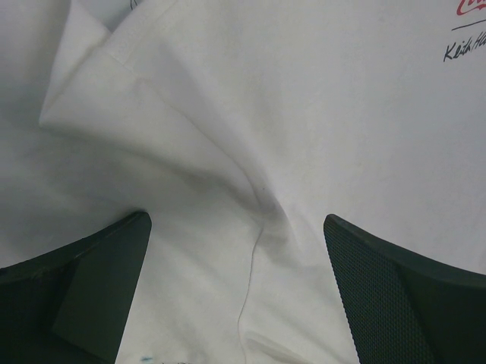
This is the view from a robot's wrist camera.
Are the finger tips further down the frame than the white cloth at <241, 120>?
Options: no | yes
yes
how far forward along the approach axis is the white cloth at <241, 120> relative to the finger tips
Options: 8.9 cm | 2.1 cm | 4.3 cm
4.3 cm
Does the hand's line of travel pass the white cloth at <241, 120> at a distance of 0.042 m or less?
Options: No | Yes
Yes
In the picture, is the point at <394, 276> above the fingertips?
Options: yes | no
no
